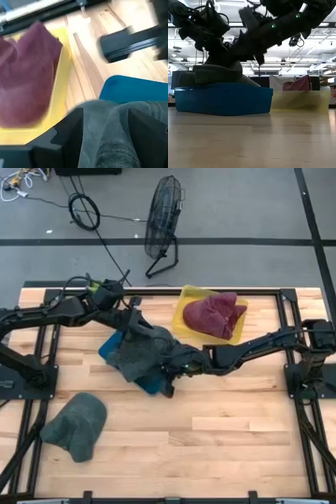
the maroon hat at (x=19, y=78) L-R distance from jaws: Left 145 mm.
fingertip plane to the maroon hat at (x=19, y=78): 178 mm.
